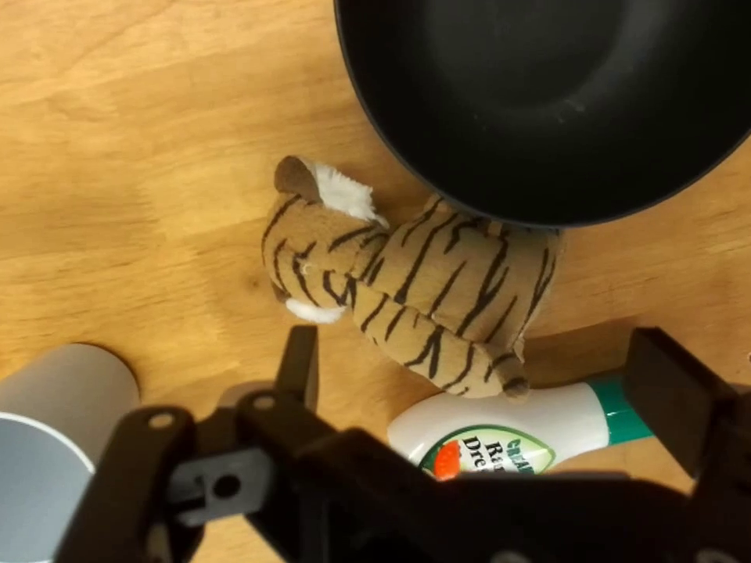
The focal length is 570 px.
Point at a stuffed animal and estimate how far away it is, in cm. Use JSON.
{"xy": [447, 281], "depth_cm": 21.8}
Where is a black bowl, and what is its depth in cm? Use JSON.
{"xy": [548, 117], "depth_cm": 26.5}
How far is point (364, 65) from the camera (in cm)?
20.9
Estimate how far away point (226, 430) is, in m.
0.113
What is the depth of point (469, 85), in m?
0.261
